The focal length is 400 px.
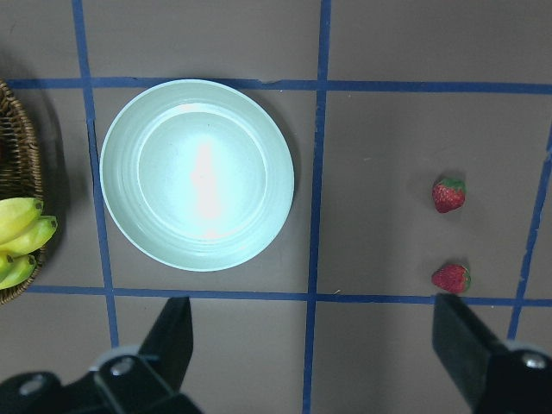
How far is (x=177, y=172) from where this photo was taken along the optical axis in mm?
425

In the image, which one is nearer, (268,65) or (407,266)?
(268,65)

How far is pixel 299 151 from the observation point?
42.2 centimetres

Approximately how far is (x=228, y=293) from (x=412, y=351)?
0.233 metres

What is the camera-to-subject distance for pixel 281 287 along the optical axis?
46.8 cm

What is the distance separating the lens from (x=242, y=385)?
510 mm

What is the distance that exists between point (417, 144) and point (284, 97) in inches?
5.72

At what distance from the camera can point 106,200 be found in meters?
0.412

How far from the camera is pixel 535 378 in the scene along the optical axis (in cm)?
9.2

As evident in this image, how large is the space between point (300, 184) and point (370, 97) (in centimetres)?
11.3

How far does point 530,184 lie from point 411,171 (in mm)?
127

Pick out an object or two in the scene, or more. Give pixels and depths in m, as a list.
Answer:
- plate [197, 174]: 0.426 m

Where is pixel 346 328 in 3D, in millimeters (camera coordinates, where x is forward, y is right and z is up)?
(482, 76, -146)

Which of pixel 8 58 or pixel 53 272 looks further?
pixel 53 272

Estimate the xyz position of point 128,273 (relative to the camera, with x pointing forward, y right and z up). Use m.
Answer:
(0.468, -0.180, -0.079)

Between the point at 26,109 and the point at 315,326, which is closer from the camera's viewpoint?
the point at 26,109

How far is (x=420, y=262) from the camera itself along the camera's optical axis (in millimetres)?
456

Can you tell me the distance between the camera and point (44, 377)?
95 mm
